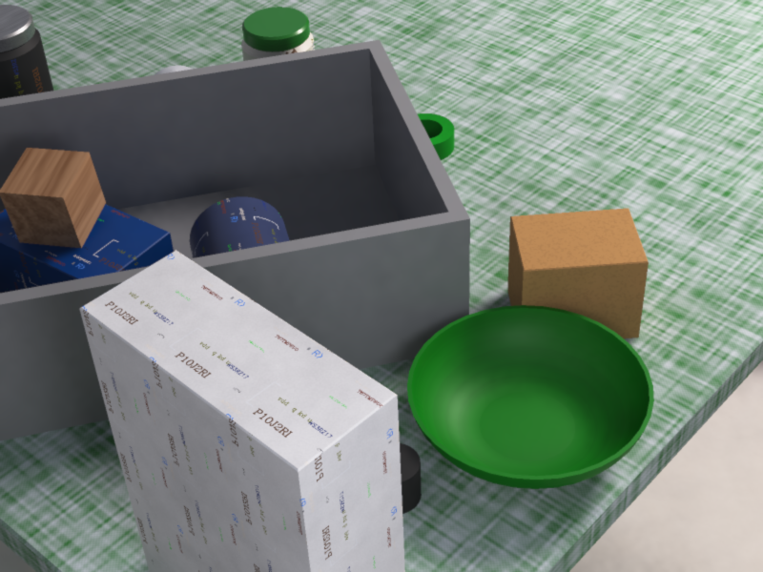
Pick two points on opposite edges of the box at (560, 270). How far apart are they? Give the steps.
Actual size ≈ 10.3 cm
Opposite edges: (508, 269), (646, 273)
Apparent size = sqrt((646 - 508)^2 + (273 - 269)^2) = 138 px
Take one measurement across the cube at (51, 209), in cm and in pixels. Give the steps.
Actual size ≈ 7.0 cm
Opposite edges: (49, 244), (56, 150)
Apparent size = sqrt((56 - 49)^2 + (244 - 150)^2) = 94 px
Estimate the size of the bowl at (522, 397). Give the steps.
Actual size ≈ 16.2 cm
Opposite edges: (408, 397), (653, 397)
Apparent size = 653 - 408 = 245 px
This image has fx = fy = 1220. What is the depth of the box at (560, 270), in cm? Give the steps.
Depth = focal length * actual size / apparent size = 1220 * 10.3 / 138 = 91.1 cm
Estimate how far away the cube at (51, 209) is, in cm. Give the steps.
Depth = focal length * actual size / apparent size = 1220 * 7.0 / 94 = 90.9 cm
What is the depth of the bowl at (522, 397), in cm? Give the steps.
Depth = focal length * actual size / apparent size = 1220 * 16.2 / 245 = 80.7 cm
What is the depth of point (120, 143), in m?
1.02
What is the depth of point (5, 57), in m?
1.05
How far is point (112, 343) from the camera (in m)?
0.61
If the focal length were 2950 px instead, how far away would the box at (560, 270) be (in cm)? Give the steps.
Depth = focal length * actual size / apparent size = 2950 * 10.3 / 138 = 220.2 cm
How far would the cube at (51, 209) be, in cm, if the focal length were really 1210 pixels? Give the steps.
Depth = focal length * actual size / apparent size = 1210 * 7.0 / 94 = 90.1 cm
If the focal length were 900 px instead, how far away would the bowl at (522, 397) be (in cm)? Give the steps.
Depth = focal length * actual size / apparent size = 900 * 16.2 / 245 = 59.5 cm
